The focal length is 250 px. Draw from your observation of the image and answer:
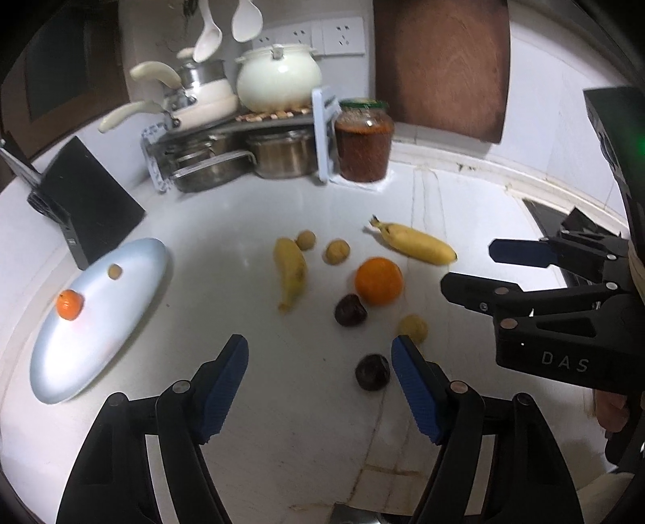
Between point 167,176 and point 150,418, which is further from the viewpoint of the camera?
point 167,176

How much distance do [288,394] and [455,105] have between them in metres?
0.53

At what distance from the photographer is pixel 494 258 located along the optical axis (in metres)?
0.16

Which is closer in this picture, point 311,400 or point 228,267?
point 311,400

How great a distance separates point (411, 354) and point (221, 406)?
0.246 feet

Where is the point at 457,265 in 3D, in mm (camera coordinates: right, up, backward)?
(164, 11, -262)

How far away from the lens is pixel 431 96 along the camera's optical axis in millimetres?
344

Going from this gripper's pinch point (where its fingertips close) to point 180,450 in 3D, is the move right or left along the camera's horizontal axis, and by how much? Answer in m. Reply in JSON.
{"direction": "left", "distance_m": 0.035}

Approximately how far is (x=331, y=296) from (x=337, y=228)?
0.377 feet

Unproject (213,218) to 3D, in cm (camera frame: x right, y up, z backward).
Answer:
(-17.2, 9.0, -37.0)

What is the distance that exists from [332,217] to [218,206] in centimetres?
20.9

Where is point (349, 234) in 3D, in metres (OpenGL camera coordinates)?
(0.038, 0.050, -0.312)

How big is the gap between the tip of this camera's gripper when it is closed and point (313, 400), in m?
0.07

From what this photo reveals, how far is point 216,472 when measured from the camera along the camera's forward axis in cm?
12.9

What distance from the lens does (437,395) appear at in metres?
0.07

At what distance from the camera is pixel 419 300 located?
23.2cm

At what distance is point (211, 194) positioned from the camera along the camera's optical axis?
43.8 centimetres

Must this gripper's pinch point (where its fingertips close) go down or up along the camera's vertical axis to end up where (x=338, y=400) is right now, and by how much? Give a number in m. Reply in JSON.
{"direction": "down", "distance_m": 0.062}

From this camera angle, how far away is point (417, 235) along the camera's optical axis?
26.2 cm

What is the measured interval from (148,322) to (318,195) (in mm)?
311

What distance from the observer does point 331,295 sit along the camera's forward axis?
0.804 feet

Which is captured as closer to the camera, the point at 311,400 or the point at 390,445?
the point at 390,445

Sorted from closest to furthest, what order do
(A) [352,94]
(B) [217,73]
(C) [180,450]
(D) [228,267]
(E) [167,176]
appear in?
(C) [180,450] < (D) [228,267] < (B) [217,73] < (A) [352,94] < (E) [167,176]

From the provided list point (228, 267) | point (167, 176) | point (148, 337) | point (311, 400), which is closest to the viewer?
point (311, 400)

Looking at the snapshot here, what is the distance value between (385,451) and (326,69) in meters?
0.61

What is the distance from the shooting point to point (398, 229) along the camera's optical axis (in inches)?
10.67

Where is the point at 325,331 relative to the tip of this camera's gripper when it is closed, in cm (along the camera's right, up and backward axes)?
(0.5, -1.7, -8.6)
